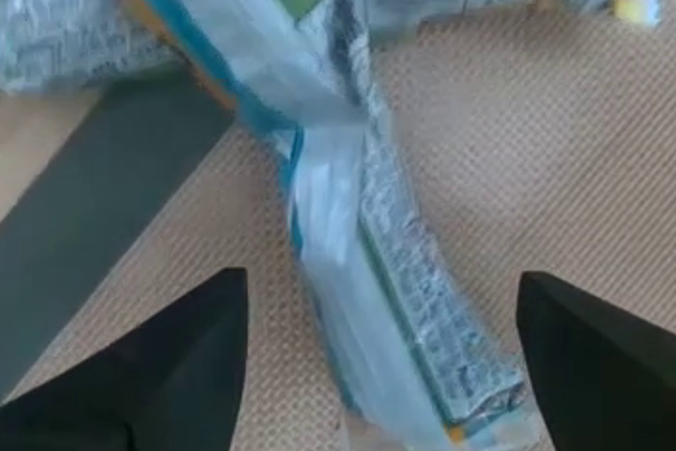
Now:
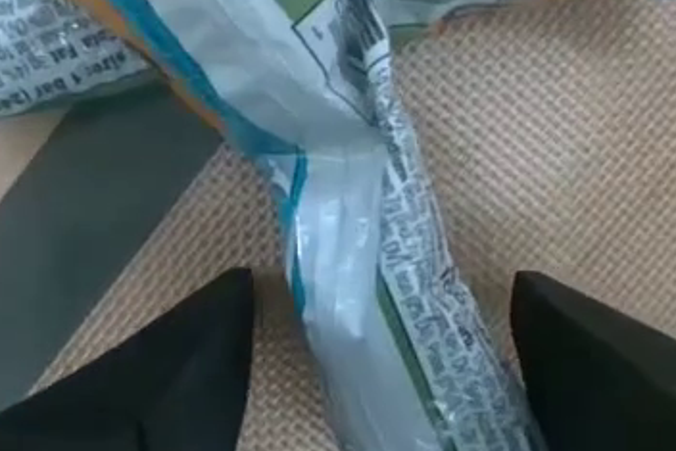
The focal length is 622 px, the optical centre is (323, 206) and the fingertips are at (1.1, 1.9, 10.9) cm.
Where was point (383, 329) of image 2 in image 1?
[363, 259]
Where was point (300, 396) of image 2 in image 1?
[294, 331]
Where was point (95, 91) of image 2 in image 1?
[136, 73]
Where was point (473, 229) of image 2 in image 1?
[439, 201]
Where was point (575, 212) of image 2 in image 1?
[525, 185]
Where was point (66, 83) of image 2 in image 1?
[116, 65]
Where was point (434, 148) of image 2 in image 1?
[408, 136]
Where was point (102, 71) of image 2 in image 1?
[145, 58]
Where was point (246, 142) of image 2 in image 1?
[255, 118]
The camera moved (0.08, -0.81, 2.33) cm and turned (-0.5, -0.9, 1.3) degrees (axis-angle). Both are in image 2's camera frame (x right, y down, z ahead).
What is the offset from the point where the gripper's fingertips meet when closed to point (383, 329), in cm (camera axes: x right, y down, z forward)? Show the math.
In image 1: (363, 259)
Lens distortion: small
Without the rotation = (363, 259) rotated by (0.5, 0.9, -1.3) degrees = (374, 253)
Disparity in y = 253 - 329 = -76 px
Pixels from centre = 253 - 206 = 47 px
Depth = (focal length · move down - pixels from centre · move ahead) / disparity = (622 · (-0.81) - 47 · 2.33) / (-76) = (-503.82 - 109.51) / (-76) = -613.33 / (-76) = 8.1 cm
Right of the camera = (x - centre x) · depth / focal length = (383 - 323) · 8.1 / 622 = 0.8 cm
Down from the camera = (y - centre y) · depth / focal length = (329 - 206) · 8.1 / 622 = 1.6 cm
Offset = (right, down, depth) - fingertips = (0.8, 1.6, 8.1) - (1.1, 1.9, 10.9) = (-0.3, -0.3, -2.8) cm
If I closed now, would that point be between the fingertips? maybe
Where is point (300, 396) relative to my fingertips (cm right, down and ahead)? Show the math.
In image 1: (294, 331)
Lens distortion: small
Without the rotation = (294, 331) rotated by (0.5, 0.9, -1.3) degrees = (307, 326)
Disparity in y = 326 - 396 = -70 px
Pixels from centre = 326 - 206 = 120 px
Depth = (focal length · move down - pixels from centre · move ahead) / disparity = (622 · (-0.81) - 120 · 2.33) / (-70) = (-503.82 - 279.6) / (-70) = -783.42 / (-70) = 11.2 cm
Right of the camera = (x - centre x) · depth / focal length = (300 - 323) · 11.2 / 622 = -0.4 cm
Down from the camera = (y - centre y) · depth / focal length = (396 - 206) · 11.2 / 622 = 3.4 cm
Offset = (right, down, depth) - fingertips = (-0.4, 3.4, 11.2) - (1.1, 1.9, 10.9) = (-1.5, 1.5, 0.3) cm
If I closed now, would that point be between the fingertips? maybe
